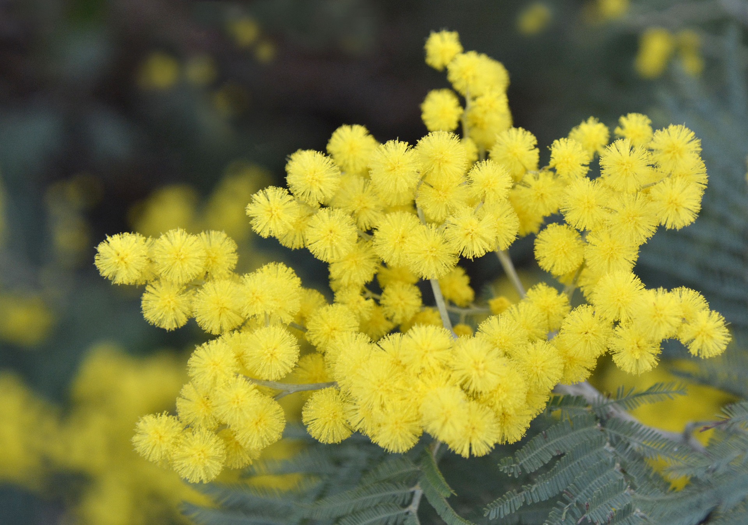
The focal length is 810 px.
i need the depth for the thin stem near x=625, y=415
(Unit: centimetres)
About 9.8 centimetres.

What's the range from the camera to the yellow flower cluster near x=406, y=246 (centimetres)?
It's about 9.3 centimetres away.

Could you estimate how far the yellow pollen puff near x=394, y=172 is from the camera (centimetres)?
Approximately 9.2 centimetres.

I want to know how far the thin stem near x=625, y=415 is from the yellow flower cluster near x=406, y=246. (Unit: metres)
It's about 0.034 metres.

